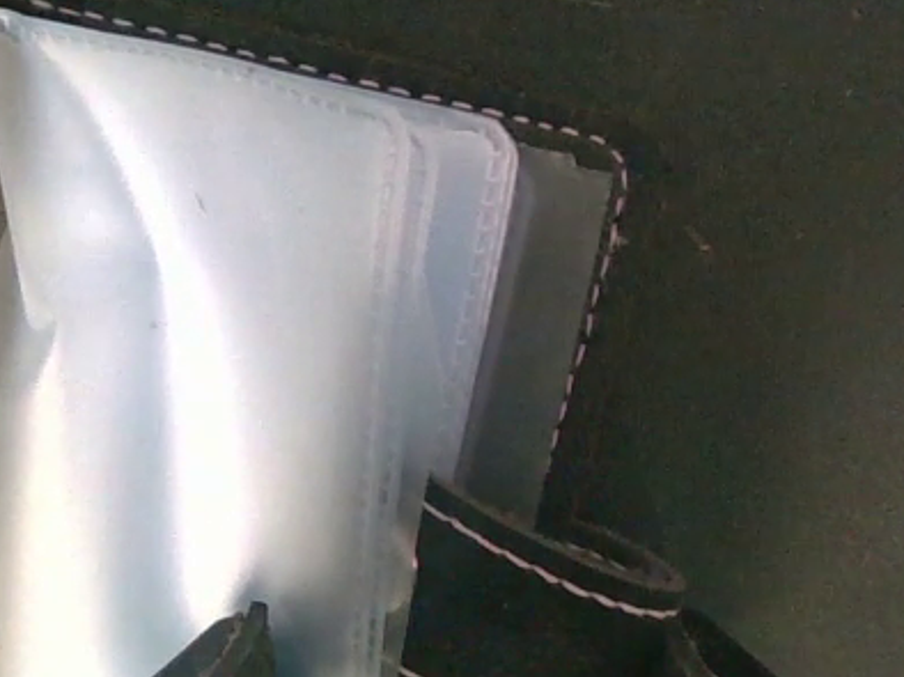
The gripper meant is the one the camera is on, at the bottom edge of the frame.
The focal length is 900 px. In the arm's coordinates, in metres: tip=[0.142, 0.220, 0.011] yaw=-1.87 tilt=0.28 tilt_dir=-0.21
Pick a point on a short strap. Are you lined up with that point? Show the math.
Short strap: pixel (538, 627)
Spot straight below the gripper: (459, 662)
Offset right in the picture ≈ 0.007 m
Offset up in the picture ≈ 0.012 m
Picture right, in the arm's axes = (cos(yaw), sin(yaw)) = (cos(-1.87), sin(-1.87)) = (-0.295, -0.956)
Picture up, in the arm's axes = (-sin(yaw), cos(yaw)) = (0.956, -0.295)
Move = offset right · picture right + offset up · picture up = 0.007 · (-0.295, -0.956) + 0.012 · (0.956, -0.295) = (0.009, -0.010) m
New position = tip + move = (0.142, 0.220) + (0.009, -0.010) = (0.151, 0.210) m
Length of the move = √(0.009² + (-0.010)²) = 0.013 m
Lined up (within 0.02 m)? 0.013 < 0.02, so yes
